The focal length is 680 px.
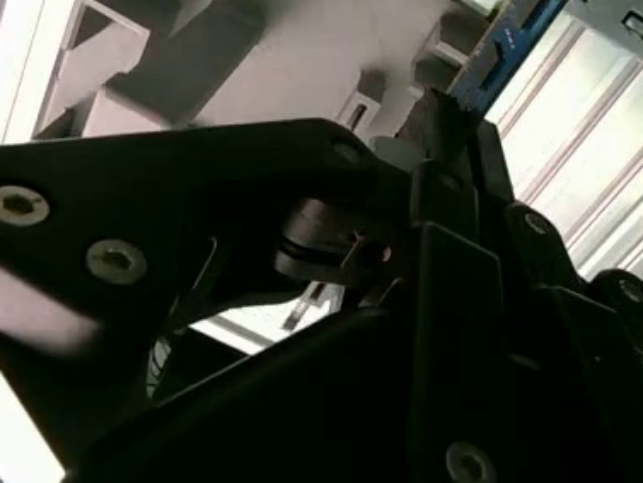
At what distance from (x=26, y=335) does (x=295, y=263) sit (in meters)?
0.043

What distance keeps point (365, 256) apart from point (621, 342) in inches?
1.65

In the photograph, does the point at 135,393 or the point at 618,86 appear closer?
the point at 135,393

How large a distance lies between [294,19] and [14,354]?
30.9 centimetres

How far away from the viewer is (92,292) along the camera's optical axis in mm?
73

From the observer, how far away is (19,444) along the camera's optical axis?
74mm

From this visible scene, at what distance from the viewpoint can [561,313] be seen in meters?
0.094

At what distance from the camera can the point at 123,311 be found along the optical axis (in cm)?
7.3

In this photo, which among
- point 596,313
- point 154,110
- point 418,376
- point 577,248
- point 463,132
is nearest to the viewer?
point 418,376

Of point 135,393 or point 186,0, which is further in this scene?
point 186,0

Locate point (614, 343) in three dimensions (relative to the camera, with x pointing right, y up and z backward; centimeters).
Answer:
(4.0, -1.4, -8.9)

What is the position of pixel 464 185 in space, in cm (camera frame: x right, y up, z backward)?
(2.6, 1.0, -11.9)

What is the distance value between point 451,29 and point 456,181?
0.233 m

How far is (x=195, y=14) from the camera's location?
364mm

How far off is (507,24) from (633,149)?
0.261 m

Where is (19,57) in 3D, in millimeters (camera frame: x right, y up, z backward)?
(-174, 107, -405)

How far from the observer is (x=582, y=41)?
0.337 metres

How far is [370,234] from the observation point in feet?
0.360

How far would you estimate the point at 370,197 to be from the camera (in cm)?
11.2

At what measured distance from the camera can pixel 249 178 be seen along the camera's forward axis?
0.098 meters

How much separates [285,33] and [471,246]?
0.948 ft

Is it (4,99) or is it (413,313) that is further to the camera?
(4,99)

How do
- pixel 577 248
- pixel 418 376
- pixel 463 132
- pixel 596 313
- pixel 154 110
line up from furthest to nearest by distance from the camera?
pixel 577 248
pixel 154 110
pixel 463 132
pixel 596 313
pixel 418 376
